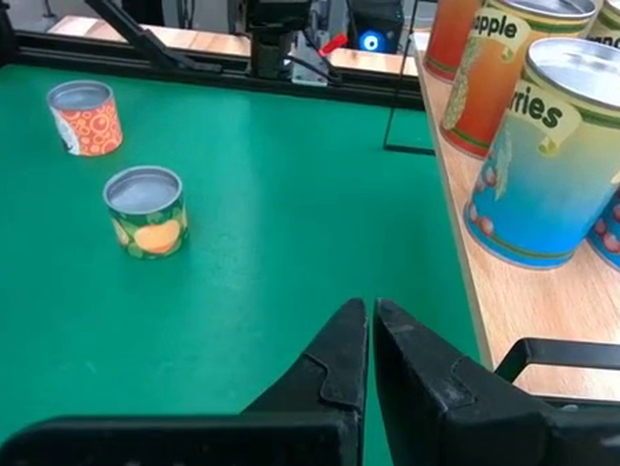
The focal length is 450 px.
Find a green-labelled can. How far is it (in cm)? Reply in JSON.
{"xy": [142, 191], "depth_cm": 39.3}
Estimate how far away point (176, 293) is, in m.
0.382
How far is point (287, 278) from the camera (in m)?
0.408
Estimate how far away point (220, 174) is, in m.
0.500
